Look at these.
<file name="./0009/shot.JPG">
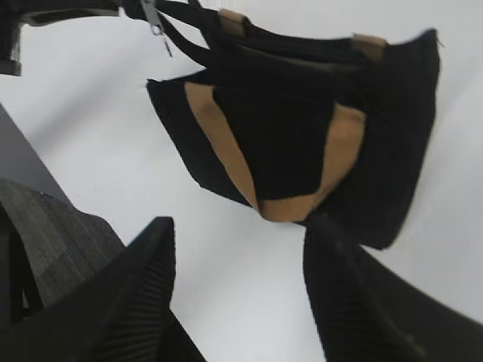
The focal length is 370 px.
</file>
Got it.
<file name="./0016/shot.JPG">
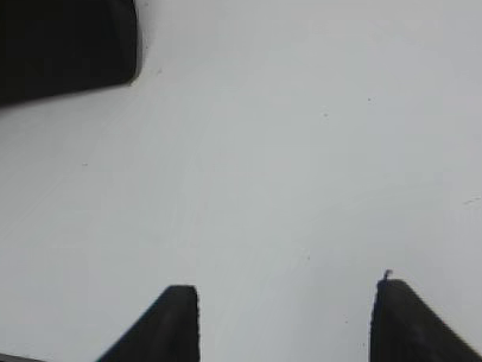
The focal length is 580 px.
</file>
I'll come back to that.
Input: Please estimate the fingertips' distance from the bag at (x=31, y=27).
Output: 356 mm.
